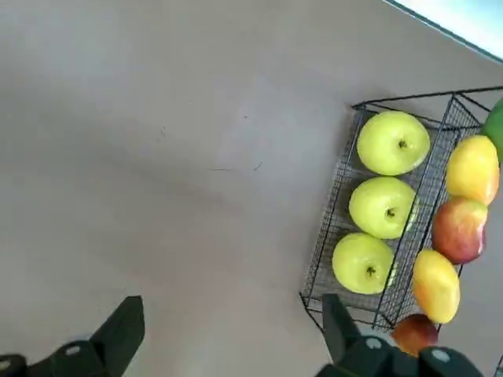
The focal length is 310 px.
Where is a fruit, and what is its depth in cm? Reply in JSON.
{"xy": [472, 177], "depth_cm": 39.2}
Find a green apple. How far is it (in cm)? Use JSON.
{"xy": [394, 139], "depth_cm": 49.4}
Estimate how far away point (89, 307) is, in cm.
61.9
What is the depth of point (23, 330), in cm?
62.2
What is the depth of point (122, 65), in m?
0.558
